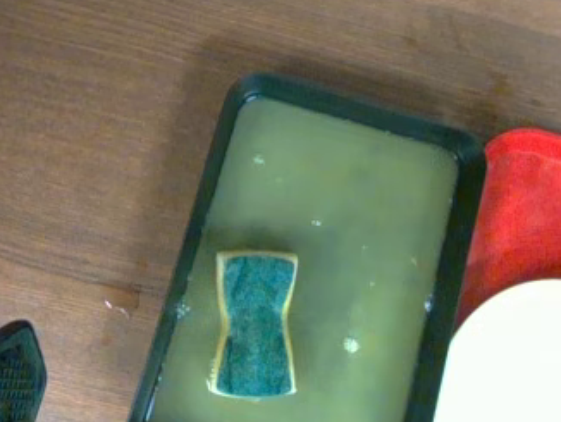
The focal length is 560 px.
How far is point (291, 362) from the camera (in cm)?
37.5
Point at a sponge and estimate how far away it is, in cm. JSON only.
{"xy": [257, 273], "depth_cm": 37.2}
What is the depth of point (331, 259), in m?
0.41
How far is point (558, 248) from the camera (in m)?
0.43
